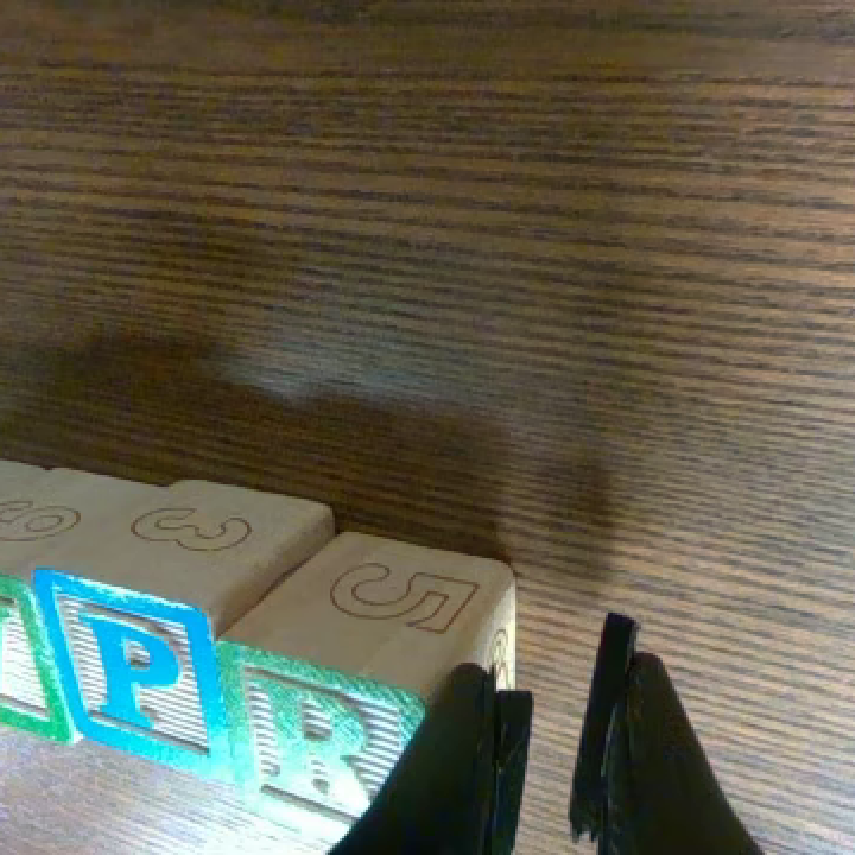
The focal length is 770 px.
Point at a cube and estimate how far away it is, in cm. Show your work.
Position in the image: (393, 609)
Edge pixels: (235, 776), (480, 558)
Apparent span = sqrt((480 - 235)^2 + (776 - 558)^2) = 328 px
True span ≈ 4.4 cm
Distance = focal length * true span / apparent span = 770 * 4.4 / 328 = 10.3 cm
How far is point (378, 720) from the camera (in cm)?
9.1
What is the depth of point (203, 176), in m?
0.110
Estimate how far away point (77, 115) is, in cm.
11.4
